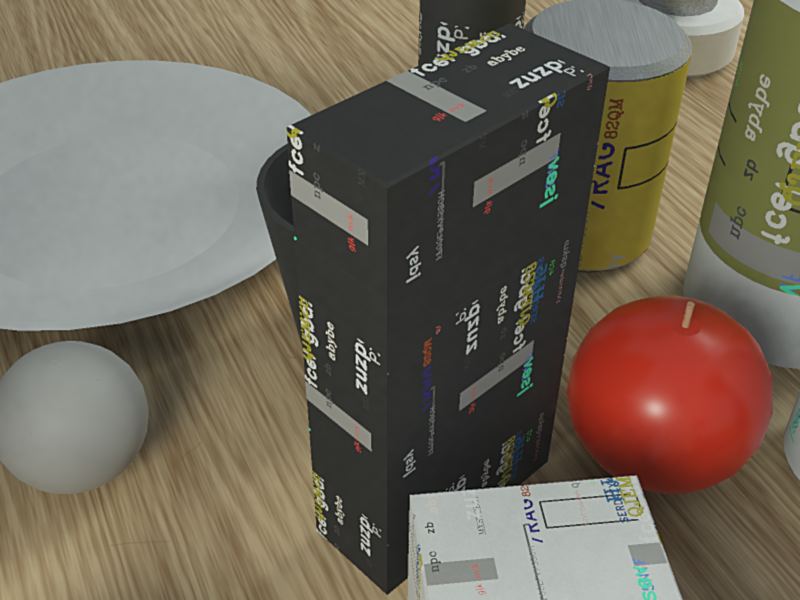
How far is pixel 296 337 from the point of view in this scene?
45.6 centimetres

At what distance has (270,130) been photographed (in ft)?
1.835

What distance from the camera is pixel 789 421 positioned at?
0.402 metres

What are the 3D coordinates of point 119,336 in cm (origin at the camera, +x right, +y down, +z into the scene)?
(-12.6, 1.6, 45.6)

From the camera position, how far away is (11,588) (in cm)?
35.7

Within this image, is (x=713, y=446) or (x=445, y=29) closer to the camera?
(x=713, y=446)

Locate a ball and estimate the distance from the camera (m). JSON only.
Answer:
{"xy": [70, 417], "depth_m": 0.354}

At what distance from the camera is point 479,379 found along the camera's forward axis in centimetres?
32.6

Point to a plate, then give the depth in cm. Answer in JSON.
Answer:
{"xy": [131, 189], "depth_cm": 53.6}

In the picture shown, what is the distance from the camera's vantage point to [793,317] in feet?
1.399

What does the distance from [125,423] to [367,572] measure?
10.2 centimetres

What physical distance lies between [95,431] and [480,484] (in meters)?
0.138

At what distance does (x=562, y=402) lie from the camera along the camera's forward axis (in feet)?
1.402

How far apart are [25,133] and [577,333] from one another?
1.072 feet

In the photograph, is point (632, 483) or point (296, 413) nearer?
point (632, 483)

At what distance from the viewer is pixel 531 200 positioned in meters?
0.294

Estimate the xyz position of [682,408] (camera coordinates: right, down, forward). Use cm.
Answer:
(9.6, 3.7, 34.7)

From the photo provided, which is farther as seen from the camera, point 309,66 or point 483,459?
point 309,66

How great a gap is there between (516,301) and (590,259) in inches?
6.86
